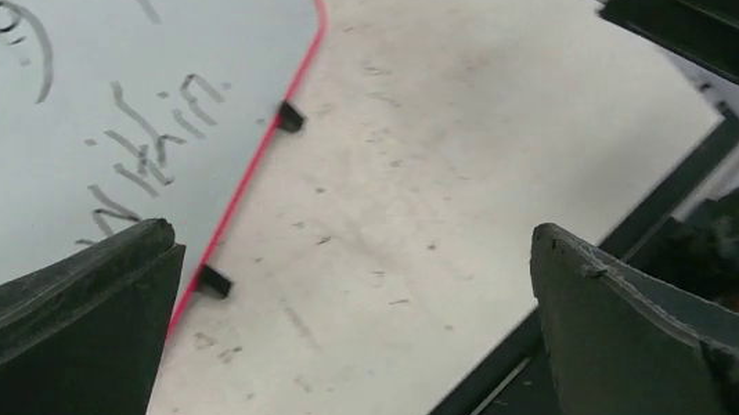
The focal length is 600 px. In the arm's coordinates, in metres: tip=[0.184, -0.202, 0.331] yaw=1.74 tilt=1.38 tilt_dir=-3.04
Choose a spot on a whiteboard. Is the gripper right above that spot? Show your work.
Whiteboard: at (54, 18)
Spot straight below the gripper: (215, 391)
Error right in the image: about -0.127 m
Error up in the image: about 0.171 m
Image right, in the arm's axes = (cos(yaw), sin(yaw)) = (cos(1.74), sin(1.74)) = (-0.168, 0.986)
Image up, in the arm's axes = (-sin(yaw), cos(yaw)) = (-0.986, -0.168)
Move = error right * image right + error up * image up = -0.127 * (-0.168, 0.986) + 0.171 * (-0.986, -0.168) = (-0.147, -0.154) m
Target = tip + move = (0.184, -0.202) + (-0.147, -0.154) = (0.037, -0.356) m
Length of the move = sqrt((-0.147)^2 + (-0.154)^2) = 0.213 m
Lined up (within 0.02 m)? 0.213 >= 0.02, so no
